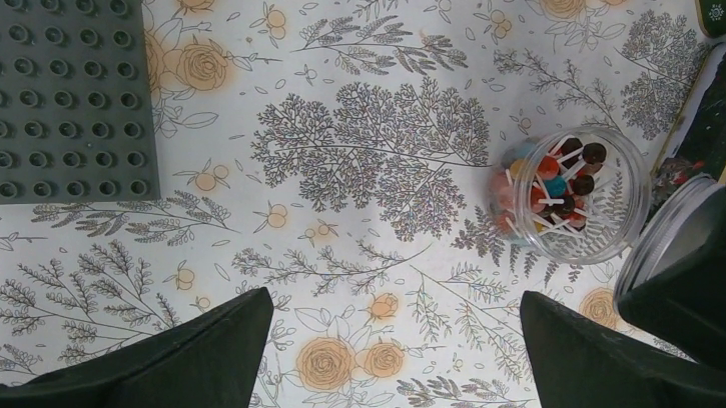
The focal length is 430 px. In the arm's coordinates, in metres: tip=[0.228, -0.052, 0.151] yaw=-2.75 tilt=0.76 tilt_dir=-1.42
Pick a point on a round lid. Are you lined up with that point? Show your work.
Round lid: at (684, 222)
Going straight down, the gripper lands at: (346, 244)
Offset right in the picture ~ 0.145 m
Offset up in the picture ~ 0.023 m
Picture right, in the arm's axes = (cos(yaw), sin(yaw)) = (cos(-2.75), sin(-2.75)) = (-0.924, -0.382)
Picture up, in the arm's axes = (-sin(yaw), cos(yaw)) = (0.382, -0.924)
Move = offset right * picture right + offset up * picture up = 0.145 * (-0.924, -0.382) + 0.023 * (0.382, -0.924) = (-0.125, -0.077) m
New position = tip + move = (0.228, -0.052) + (-0.125, -0.077) = (0.103, -0.129) m
Distance to move = sqrt((-0.125)**2 + (-0.077)**2) = 0.147 m
Lined up (within 0.02 m)? 0.147 >= 0.02, so no
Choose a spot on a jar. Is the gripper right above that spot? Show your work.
Jar: at (569, 185)
Going straight down, the gripper lands at: (346, 244)
Offset right in the picture ~ 0.145 m
Offset up in the picture ~ 0.040 m
Picture right, in the arm's axes = (cos(yaw), sin(yaw)) = (cos(-2.75), sin(-2.75)) = (-0.924, -0.382)
Picture up, in the arm's axes = (-sin(yaw), cos(yaw)) = (0.382, -0.924)
Move = offset right * picture right + offset up * picture up = 0.145 * (-0.924, -0.382) + 0.040 * (0.382, -0.924) = (-0.119, -0.092) m
New position = tip + move = (0.228, -0.052) + (-0.119, -0.092) = (0.109, -0.144) m
Distance to move = sqrt((-0.119)**2 + (-0.092)**2) = 0.150 m
Lined up (within 0.02 m)? 0.150 >= 0.02, so no
